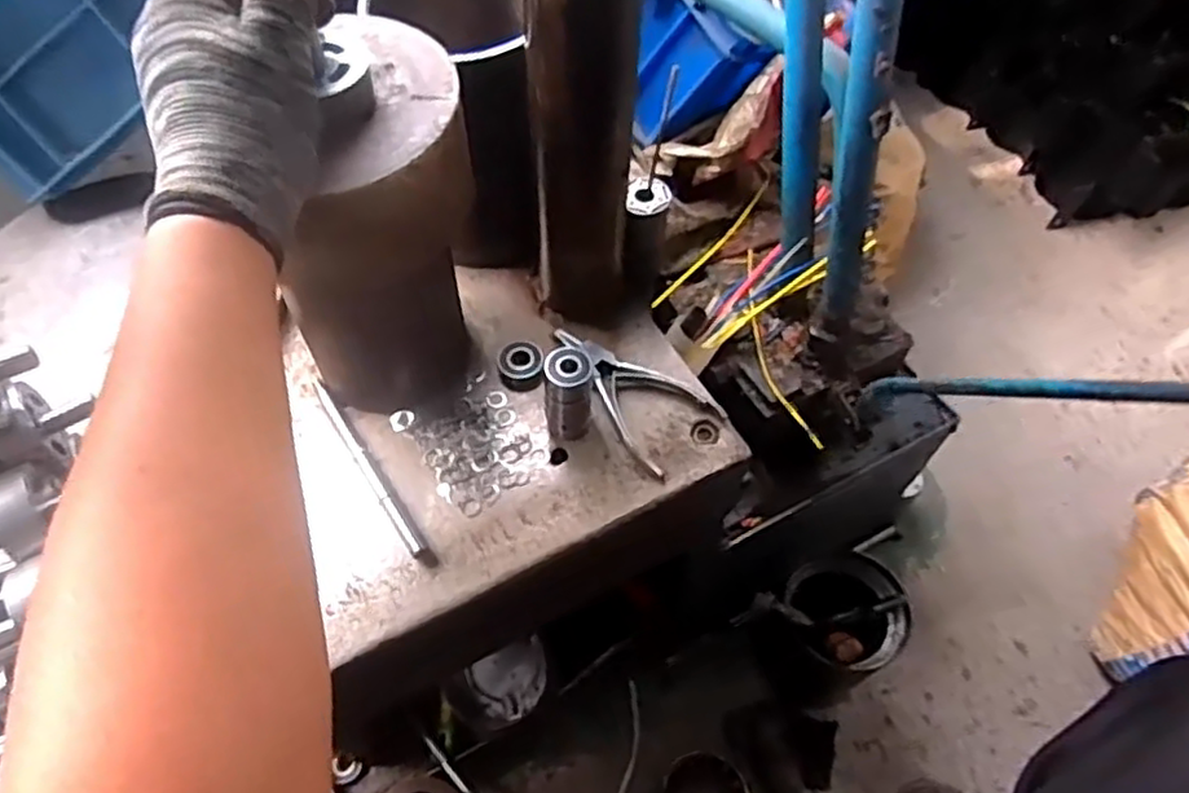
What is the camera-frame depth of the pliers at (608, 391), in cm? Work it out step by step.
Opposite edges: (553, 333), (724, 420)
Physical size across the line of sight ≈ 13.6 cm
Size in pixels = √((724 − 553)² + (420 − 333)²) = 192 px
Focal length ≈ 790 px
Depth = focal length × physical size ÷ size in pixels = 790 × 13.6 ÷ 192 = 56.0 cm
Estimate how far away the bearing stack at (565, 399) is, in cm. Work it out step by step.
Opposite edges: (567, 346), (567, 441)
Physical size across the line of sight ≈ 6.4 cm
Size in pixels = 441 − 346 = 95 px
Depth = focal length × physical size ÷ size in pixels = 790 × 6.4 ÷ 95 = 53.2 cm
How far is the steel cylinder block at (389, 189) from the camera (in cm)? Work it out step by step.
Opposite edges: (381, 18), (374, 412)
Physical size across the line of sight ≈ 24.9 cm
Size in pixels = √((381 − 374)² + (412 − 18)²) = 394 px
Depth = focal length × physical size ÷ size in pixels = 790 × 24.9 ÷ 394 = 49.9 cm
